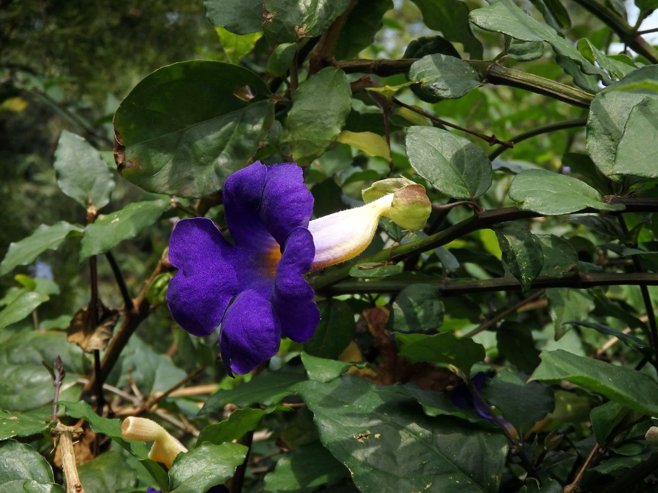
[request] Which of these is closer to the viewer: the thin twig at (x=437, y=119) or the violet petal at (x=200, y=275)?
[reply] That's the violet petal.
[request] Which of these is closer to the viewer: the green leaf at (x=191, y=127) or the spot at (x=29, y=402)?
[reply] That's the green leaf at (x=191, y=127).
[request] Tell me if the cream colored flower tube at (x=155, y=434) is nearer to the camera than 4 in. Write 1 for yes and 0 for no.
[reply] 0
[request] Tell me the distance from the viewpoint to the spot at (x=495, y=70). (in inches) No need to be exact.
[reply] The camera is 8 in from the spot at (x=495, y=70).
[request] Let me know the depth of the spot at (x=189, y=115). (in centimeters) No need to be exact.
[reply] About 20 cm.
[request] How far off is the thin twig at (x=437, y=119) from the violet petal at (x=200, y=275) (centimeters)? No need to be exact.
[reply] The distance is about 7 cm.
